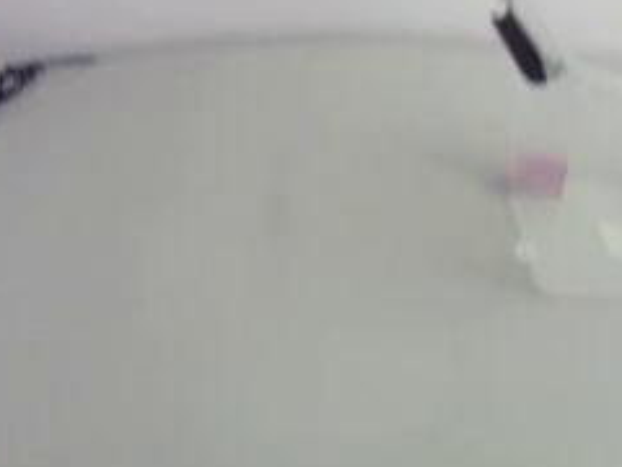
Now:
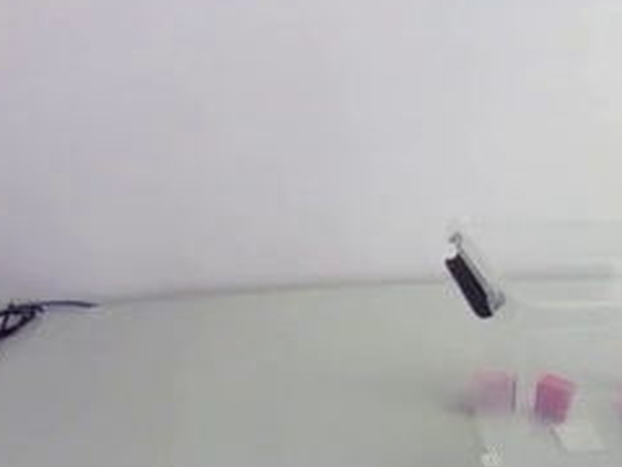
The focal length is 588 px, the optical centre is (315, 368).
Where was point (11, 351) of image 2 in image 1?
[7, 119]
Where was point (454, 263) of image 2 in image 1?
[504, 24]
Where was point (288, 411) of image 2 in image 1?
[302, 172]
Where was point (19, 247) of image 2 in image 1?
[16, 9]
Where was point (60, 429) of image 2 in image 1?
[52, 195]
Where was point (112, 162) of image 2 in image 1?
out of view
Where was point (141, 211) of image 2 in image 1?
out of view
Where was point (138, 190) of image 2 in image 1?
out of view
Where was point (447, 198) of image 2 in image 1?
out of view
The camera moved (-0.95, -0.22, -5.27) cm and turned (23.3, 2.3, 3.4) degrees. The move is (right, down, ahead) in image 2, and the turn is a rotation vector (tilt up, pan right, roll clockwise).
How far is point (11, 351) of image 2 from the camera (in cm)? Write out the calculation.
Same point in image 1: (7, 119)
Lens distortion: too large to triangulate
Estimated depth ~ 71.3 cm
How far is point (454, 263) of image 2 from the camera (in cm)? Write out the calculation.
Same point in image 1: (504, 24)
Lens distortion: too large to triangulate
Estimated depth ~ 43.8 cm
